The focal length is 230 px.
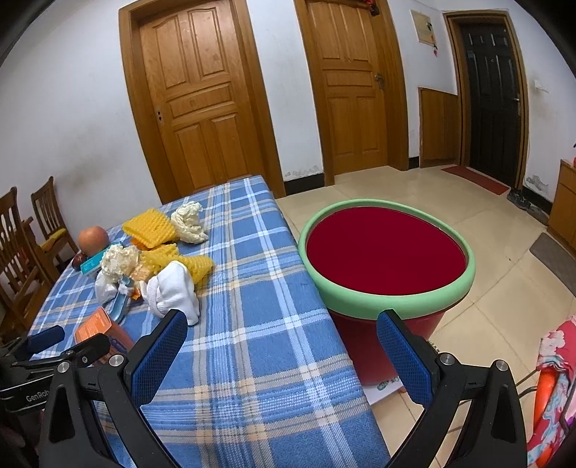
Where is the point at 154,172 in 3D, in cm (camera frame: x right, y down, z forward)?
(-99.6, -47.5, 144.3)

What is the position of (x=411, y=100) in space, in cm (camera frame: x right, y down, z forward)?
(119.3, -131.4, 166.3)

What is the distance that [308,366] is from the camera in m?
0.143

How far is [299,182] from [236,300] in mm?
1679

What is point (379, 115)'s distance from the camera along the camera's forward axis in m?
1.905

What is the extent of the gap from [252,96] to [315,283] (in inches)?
70.52

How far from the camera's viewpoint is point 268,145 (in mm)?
1597

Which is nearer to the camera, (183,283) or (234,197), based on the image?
(183,283)

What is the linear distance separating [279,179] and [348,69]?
1242mm

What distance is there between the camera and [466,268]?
19.8 centimetres

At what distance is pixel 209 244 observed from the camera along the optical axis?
30.6cm

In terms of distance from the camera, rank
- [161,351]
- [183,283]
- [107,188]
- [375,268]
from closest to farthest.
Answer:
[161,351] → [183,283] → [375,268] → [107,188]

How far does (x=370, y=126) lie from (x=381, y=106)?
0.254m

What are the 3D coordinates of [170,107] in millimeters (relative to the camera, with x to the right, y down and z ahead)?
(-924, -1025, 1421)

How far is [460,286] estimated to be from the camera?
0.551ft

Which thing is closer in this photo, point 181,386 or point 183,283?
point 181,386

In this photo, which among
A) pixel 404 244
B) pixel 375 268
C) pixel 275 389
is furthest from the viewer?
pixel 375 268

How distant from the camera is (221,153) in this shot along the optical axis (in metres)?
1.728

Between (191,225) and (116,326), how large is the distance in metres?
0.183

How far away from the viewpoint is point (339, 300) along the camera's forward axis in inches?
7.95

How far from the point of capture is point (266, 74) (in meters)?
1.319

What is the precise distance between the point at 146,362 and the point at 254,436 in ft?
0.317
